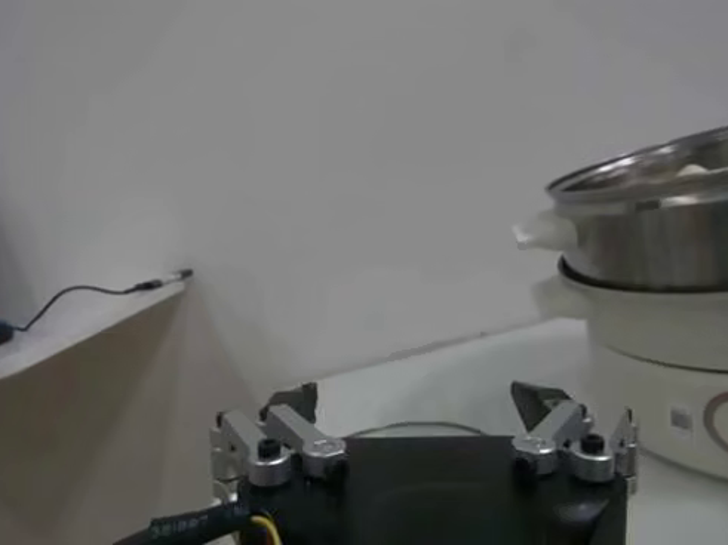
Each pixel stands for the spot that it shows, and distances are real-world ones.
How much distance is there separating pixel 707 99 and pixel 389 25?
436mm

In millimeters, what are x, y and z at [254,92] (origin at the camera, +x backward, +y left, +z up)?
(-710, 157, 259)

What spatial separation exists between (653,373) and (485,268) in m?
0.389

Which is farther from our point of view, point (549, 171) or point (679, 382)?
point (549, 171)

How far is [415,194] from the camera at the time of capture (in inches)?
27.74

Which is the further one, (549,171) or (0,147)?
(0,147)

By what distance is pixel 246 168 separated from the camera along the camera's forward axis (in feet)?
2.412

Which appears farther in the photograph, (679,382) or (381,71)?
(381,71)

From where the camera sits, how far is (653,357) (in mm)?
331

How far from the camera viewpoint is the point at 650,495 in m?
0.337

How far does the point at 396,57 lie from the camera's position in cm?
66.8

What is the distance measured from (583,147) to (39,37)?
80.6 cm

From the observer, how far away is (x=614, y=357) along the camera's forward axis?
0.368 metres

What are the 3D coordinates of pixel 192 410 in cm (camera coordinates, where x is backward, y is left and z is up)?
(-83.9, 29.1, -23.5)

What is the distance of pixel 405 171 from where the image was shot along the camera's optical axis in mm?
699

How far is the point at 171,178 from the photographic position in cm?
75.7

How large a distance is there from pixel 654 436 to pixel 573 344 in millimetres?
271
